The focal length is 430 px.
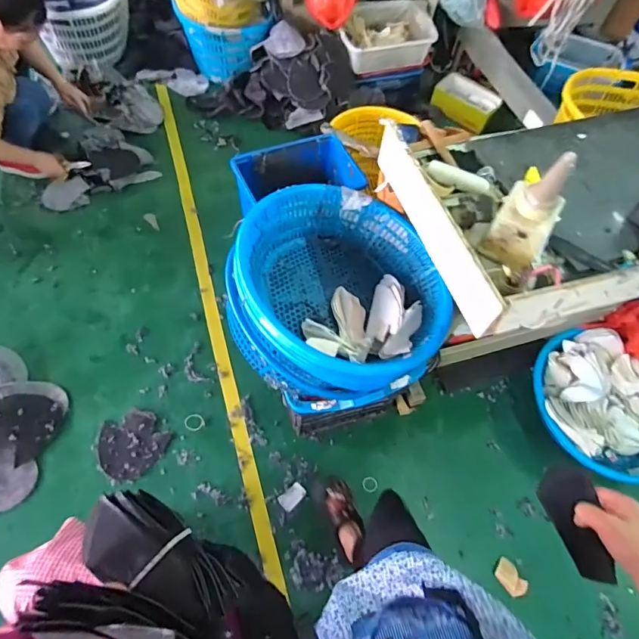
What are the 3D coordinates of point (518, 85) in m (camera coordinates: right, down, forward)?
(0.908, -1.067, 1.973)

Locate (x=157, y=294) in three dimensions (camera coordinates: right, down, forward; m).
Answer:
(-0.592, -0.091, 1.583)

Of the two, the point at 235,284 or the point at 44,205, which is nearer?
the point at 235,284

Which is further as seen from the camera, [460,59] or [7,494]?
[460,59]

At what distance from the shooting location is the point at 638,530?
46.3cm

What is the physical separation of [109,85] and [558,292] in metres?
1.958

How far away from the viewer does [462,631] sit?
465 mm

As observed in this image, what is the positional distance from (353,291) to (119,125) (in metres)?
1.366

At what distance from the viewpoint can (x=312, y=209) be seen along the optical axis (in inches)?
44.64

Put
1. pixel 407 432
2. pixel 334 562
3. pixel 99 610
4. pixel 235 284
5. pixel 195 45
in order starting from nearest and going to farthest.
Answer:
pixel 99 610 → pixel 235 284 → pixel 334 562 → pixel 407 432 → pixel 195 45

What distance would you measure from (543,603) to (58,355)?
1.665 meters

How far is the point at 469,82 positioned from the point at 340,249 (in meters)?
1.442

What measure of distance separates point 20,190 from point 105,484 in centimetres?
122.9

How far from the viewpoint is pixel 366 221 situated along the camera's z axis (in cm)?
117.1

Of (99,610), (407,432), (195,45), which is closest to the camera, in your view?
(99,610)

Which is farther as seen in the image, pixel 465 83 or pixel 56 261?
pixel 465 83

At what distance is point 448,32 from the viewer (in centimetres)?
211.1

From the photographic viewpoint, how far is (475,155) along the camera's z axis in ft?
3.405

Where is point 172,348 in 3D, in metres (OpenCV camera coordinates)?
(-0.501, 0.101, 1.479)

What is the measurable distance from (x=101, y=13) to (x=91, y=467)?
1.906m

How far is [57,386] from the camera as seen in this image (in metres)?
1.378

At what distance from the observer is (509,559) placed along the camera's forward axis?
122.7 cm

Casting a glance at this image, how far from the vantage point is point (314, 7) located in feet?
5.773
